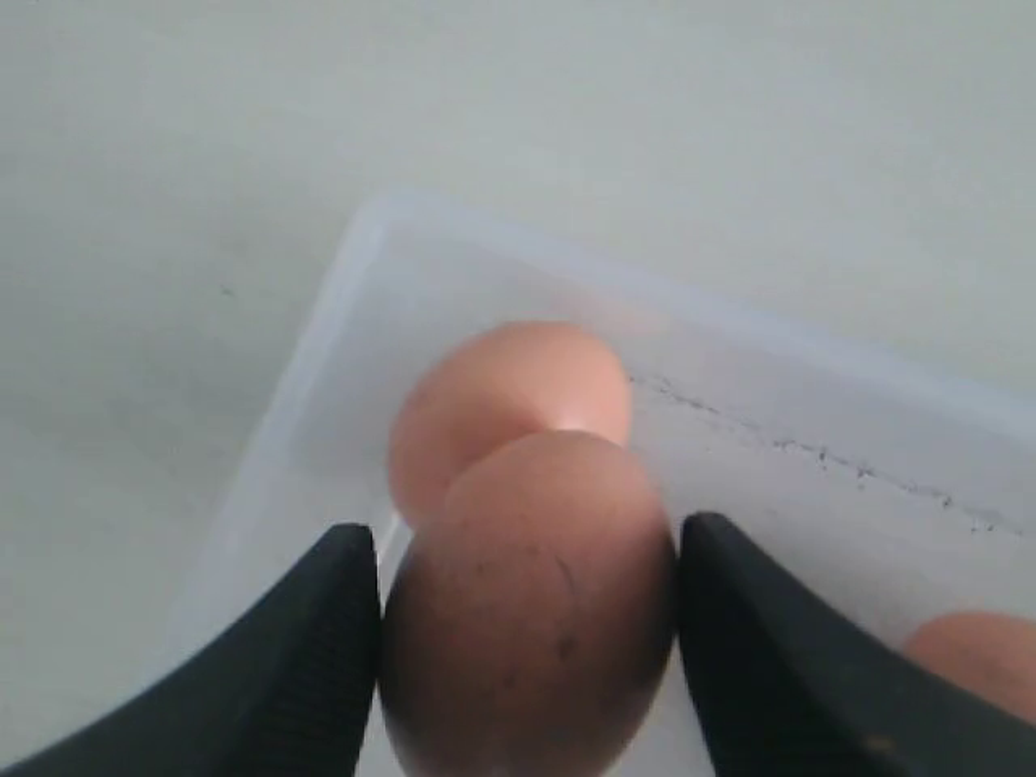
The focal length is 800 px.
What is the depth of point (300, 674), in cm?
8.3
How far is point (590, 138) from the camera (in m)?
0.227
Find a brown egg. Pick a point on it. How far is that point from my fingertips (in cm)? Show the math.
Where the fingertips would meet: pixel (526, 580), depth ≈ 12.0 cm
Brown egg: pixel (526, 640), depth ≈ 10.0 cm
Ahead = object depth - fingertip depth = 10.0 - 12.0 = -2.0 cm
Right of the fingertips ≈ 0.0 cm
Down from the fingertips ≈ 0.2 cm
Straight-line distance = √(ahead² + right² + down²) = √((-2.0)² + 0.0² + 0.2²) = 2.0 cm
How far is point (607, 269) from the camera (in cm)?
21.2
